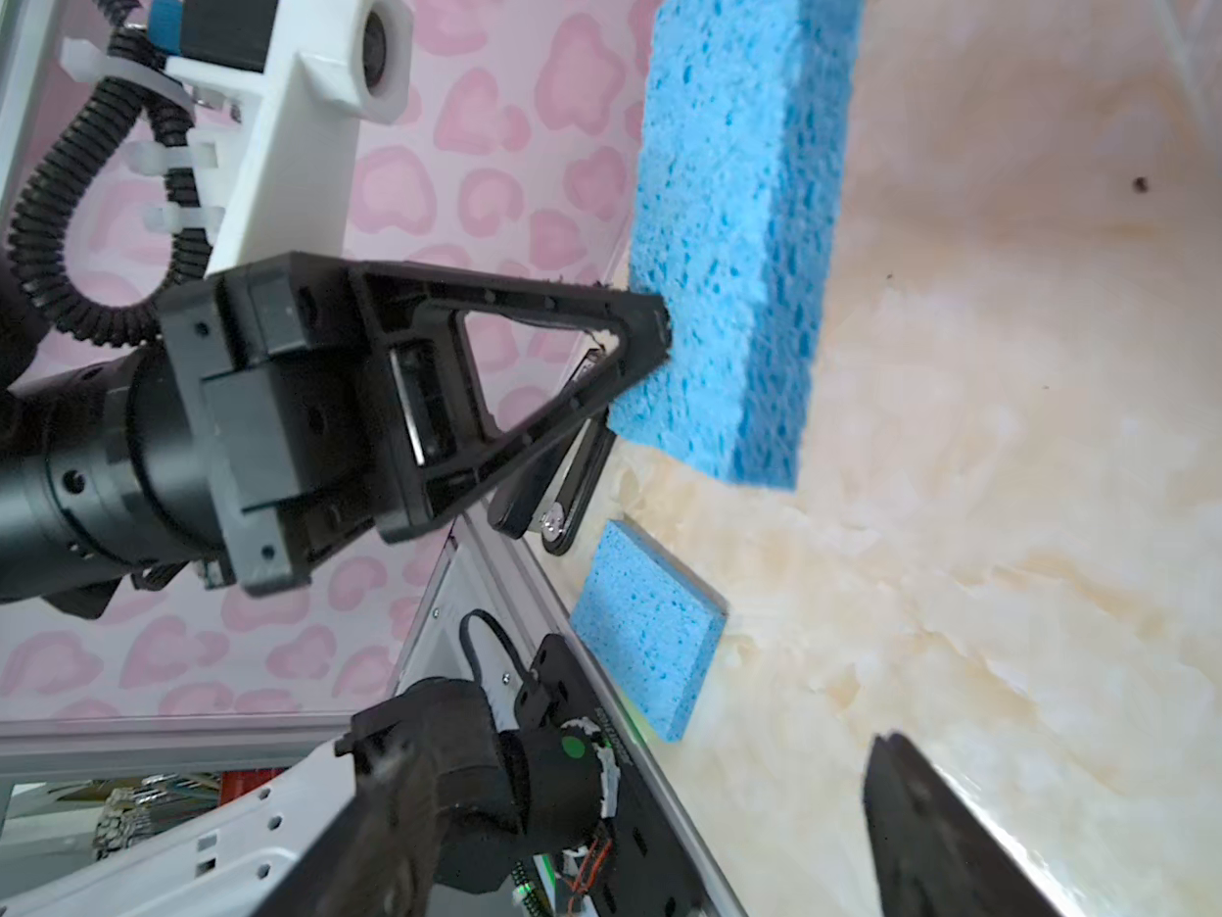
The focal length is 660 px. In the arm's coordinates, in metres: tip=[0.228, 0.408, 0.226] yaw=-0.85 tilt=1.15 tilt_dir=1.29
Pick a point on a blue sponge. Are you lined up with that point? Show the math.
Blue sponge: at (760, 22)
Where the gripper would land if lowered straight down: (1141, 739)
Gap right in the picture ~ 0.023 m (measured in the arm's xy plane; from this camera angle, the point appears left of the landing spot)
Gap up in the picture ~ 0.130 m
Picture right, in the arm's axes = (cos(yaw), sin(yaw)) = (cos(-0.85), sin(-0.85)) = (0.660, -0.751)
Picture up, in the arm's axes = (-sin(yaw), cos(yaw)) = (0.751, 0.660)
Move = gap right * picture right + gap up * picture up = 0.023 * (0.660, -0.751) + 0.130 * (0.751, 0.660) = (0.113, 0.069) m
Goal = tip + move = (0.228, 0.408) + (0.113, 0.069) = (0.341, 0.477) m
Distance to move = sqrt(0.113**2 + 0.069**2) = 0.132 m
Lined up (within 0.02 m)? 0.132 >= 0.02, so no
